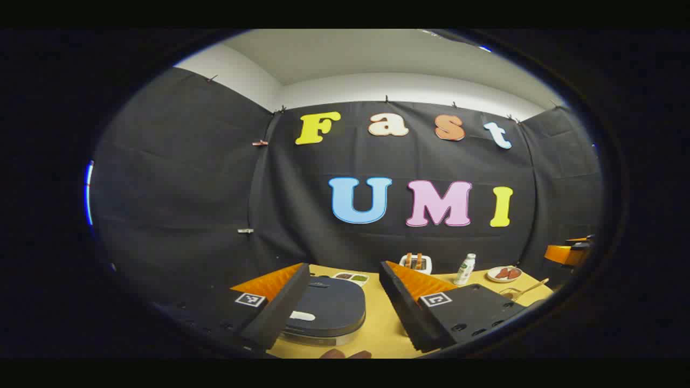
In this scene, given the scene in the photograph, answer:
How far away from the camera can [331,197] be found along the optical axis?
955 mm

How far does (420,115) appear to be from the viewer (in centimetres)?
86.7

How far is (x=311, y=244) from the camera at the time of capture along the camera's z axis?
36.76 inches

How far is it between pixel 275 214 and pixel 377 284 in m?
0.77

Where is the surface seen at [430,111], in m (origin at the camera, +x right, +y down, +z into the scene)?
(0.532, -0.597, 0.849)

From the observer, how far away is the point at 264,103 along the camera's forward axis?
3.806 feet

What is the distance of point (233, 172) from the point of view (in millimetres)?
916

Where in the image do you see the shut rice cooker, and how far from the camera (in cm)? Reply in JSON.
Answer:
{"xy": [329, 310], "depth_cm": 32.4}

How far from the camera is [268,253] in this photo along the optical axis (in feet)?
3.36

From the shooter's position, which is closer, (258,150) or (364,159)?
(364,159)

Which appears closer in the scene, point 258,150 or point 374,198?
point 374,198

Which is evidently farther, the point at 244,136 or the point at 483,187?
the point at 244,136

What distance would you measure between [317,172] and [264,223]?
53.2 cm

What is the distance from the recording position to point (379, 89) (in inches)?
40.00

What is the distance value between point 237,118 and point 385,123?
98.1 cm

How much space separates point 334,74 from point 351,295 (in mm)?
1733

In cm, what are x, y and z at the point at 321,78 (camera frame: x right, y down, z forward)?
(-21.7, -121.4, 120.4)

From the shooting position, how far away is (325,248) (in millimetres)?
919
